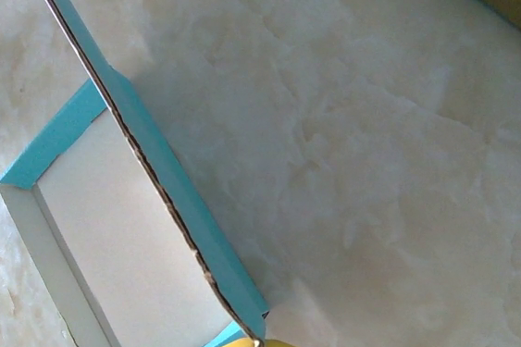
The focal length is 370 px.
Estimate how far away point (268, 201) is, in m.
0.236
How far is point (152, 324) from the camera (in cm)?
26.8
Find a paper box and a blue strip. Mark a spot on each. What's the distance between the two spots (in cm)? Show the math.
Paper box: at (149, 285), depth ~ 26.8 cm
Blue strip: at (85, 106), depth ~ 26.9 cm
Difference in the image plane ~ 14.1 cm
Depth difference = 26.9 - 26.8 = 0.1 cm
Straight-line distance = sqrt(difference in the image plane**2 + depth difference**2) = sqrt(14.1**2 + 0.1**2) = 14.1 cm
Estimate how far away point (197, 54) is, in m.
0.252
